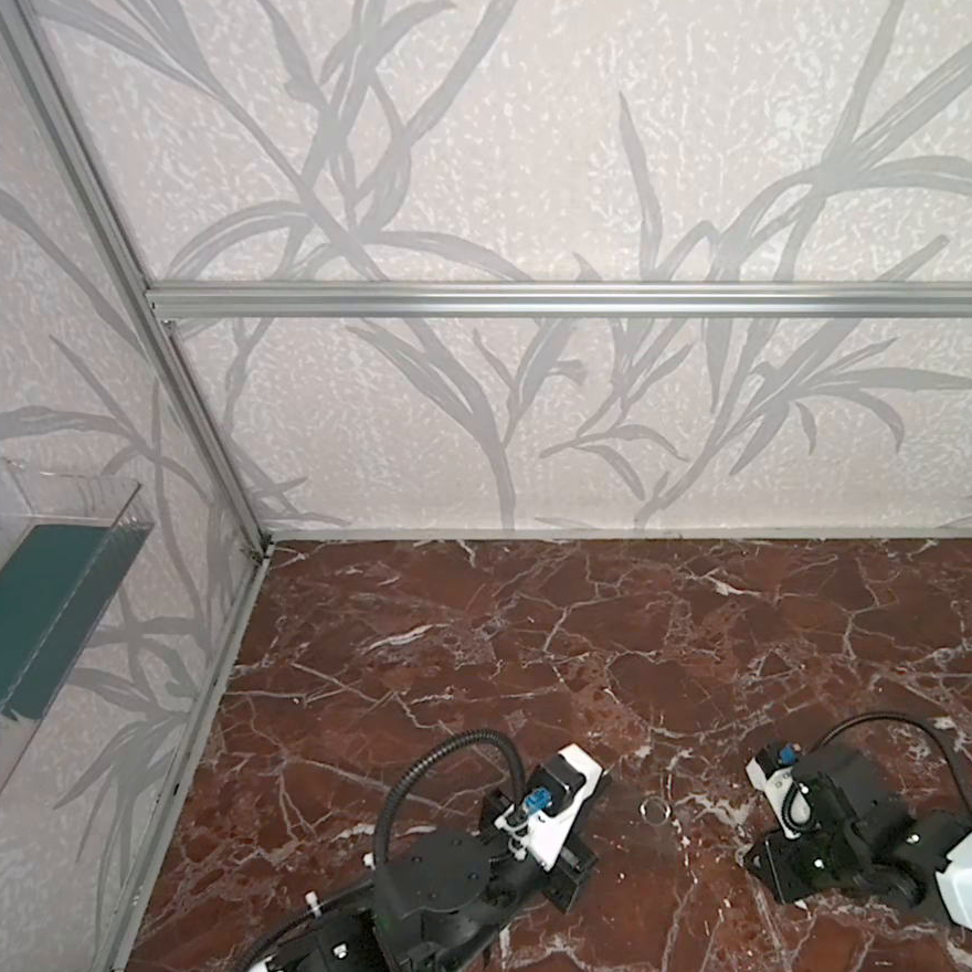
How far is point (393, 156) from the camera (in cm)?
86.2
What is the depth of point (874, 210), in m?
0.91
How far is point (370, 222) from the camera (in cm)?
91.1
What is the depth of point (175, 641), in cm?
107.4
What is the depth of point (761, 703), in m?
1.05
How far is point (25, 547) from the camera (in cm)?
77.9
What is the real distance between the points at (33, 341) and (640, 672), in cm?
75.8
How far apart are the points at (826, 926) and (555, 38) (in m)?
0.94
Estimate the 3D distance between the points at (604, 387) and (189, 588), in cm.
62.7
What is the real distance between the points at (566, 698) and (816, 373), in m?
0.54
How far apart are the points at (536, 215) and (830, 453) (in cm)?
52.8
